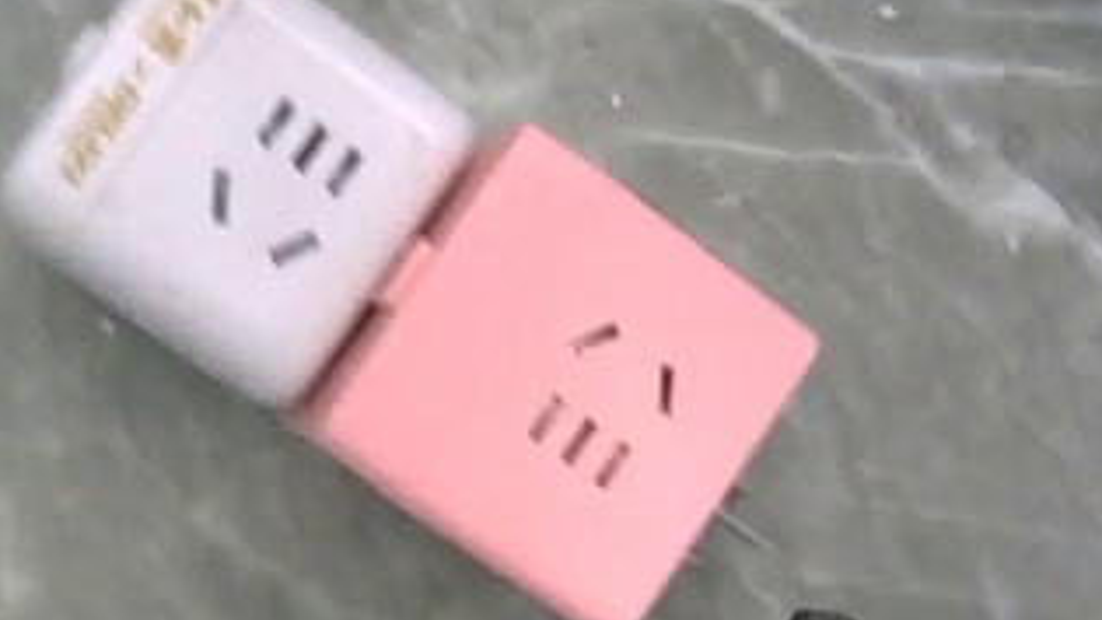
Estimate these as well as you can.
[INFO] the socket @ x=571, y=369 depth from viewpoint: 23.2 cm.
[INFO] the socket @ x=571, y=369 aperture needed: 6.1 cm.
